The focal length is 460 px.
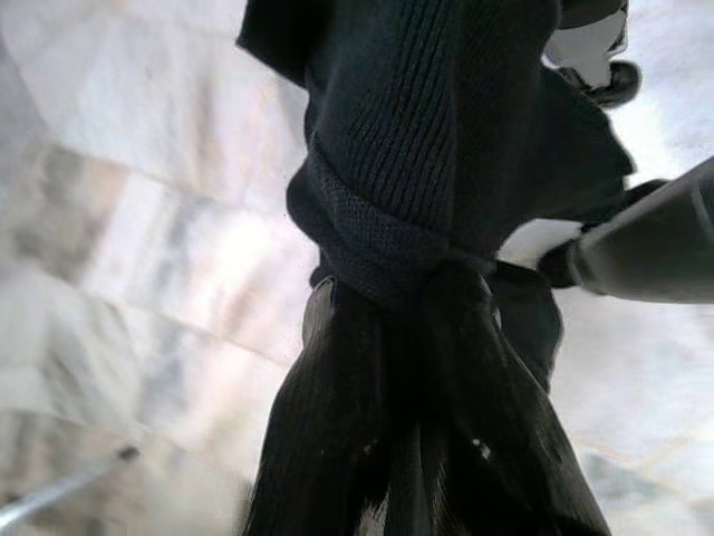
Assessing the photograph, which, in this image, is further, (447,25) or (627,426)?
(627,426)

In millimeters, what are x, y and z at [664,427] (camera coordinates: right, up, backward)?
(449, -238, -665)

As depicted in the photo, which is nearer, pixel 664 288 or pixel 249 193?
pixel 664 288

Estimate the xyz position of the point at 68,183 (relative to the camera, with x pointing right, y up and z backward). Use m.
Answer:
(-0.663, 0.188, -1.018)

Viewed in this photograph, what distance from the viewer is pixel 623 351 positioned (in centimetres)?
67.6

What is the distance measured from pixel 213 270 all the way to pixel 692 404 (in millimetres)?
843

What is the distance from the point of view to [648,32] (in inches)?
25.77

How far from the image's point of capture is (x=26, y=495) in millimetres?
1109

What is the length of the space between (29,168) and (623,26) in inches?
47.42

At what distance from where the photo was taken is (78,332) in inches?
40.54

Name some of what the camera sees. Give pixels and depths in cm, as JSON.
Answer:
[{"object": "dark knit", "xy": [446, 168], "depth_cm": 7.3}]

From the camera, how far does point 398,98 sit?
0.235ft

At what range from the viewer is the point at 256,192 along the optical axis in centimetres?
87.4

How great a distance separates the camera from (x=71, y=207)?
1.019 metres

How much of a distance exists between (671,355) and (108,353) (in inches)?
42.42

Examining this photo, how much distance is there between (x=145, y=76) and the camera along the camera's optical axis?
946mm

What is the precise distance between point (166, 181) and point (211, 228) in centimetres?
14.7

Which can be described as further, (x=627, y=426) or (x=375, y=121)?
(x=627, y=426)
